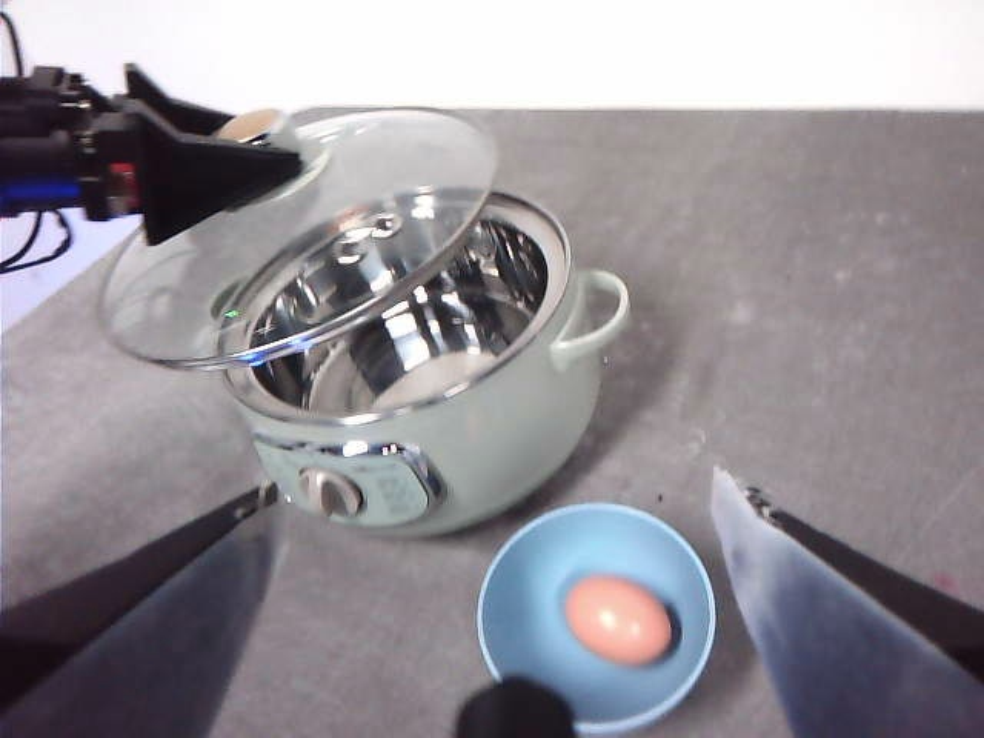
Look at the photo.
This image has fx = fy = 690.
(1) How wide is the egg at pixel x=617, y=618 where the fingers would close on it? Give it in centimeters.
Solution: 5.7 centimeters
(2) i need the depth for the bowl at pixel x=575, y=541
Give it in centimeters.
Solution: 39.9 centimeters
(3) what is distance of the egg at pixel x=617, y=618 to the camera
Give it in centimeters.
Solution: 36.0 centimeters
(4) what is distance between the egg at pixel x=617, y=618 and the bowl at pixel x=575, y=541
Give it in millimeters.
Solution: 52 millimeters
